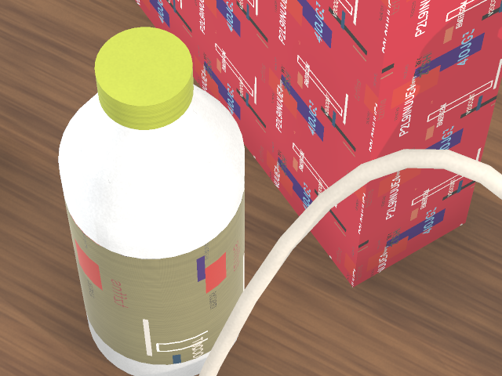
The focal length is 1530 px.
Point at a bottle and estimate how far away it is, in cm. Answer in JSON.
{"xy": [154, 207], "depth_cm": 48.9}
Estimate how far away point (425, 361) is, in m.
0.596
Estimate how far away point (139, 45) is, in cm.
47.2
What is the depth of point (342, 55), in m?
0.508
